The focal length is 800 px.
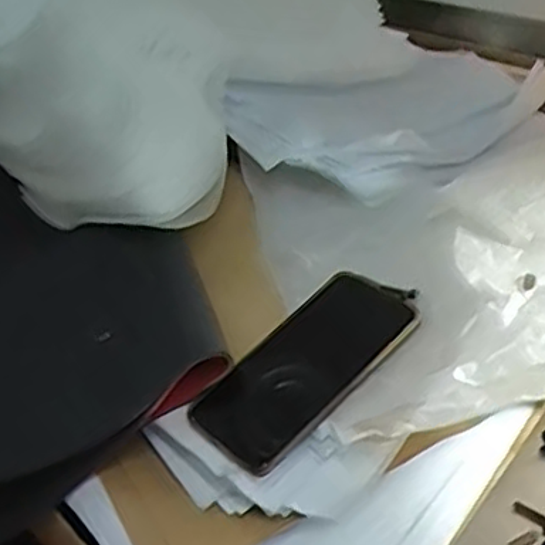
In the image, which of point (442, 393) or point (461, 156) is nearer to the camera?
point (442, 393)

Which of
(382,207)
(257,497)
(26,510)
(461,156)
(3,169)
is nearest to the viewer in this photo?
(257,497)

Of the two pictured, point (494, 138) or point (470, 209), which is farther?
point (494, 138)

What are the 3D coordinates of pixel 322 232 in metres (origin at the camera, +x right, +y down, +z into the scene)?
(0.038, -0.031, 0.615)

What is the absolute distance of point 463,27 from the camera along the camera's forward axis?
996mm

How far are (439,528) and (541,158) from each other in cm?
28.4

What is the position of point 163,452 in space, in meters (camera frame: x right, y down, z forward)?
(-0.074, 0.122, 0.534)

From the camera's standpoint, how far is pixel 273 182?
0.648 meters

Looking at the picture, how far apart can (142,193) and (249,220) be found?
0.290ft

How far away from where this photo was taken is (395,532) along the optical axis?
0.508m

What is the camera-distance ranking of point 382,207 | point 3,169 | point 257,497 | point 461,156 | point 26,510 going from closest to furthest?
point 257,497
point 26,510
point 382,207
point 461,156
point 3,169

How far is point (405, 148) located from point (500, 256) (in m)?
0.126

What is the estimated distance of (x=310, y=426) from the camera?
506mm

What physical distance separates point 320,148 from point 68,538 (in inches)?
13.78

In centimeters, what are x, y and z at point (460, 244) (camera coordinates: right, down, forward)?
(13.5, -2.0, 58.0)

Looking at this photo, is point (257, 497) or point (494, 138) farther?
point (494, 138)

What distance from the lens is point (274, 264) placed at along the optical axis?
2.019 feet

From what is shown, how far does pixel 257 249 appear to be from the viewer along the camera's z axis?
626 millimetres

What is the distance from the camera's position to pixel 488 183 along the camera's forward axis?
602 millimetres

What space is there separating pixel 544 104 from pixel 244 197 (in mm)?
300

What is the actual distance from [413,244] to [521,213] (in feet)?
0.268

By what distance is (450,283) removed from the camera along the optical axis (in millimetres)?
561

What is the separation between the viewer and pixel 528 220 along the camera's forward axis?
595mm
